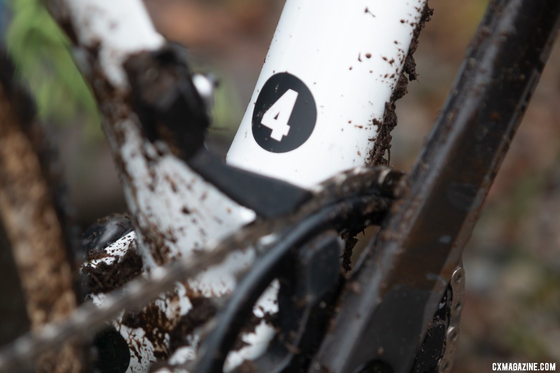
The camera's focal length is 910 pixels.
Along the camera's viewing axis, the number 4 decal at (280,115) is 0.315 meters out.
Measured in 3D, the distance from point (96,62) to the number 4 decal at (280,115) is 0.079 meters.
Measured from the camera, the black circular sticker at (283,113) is 0.314 meters away.
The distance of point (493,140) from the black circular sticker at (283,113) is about 0.072 meters.
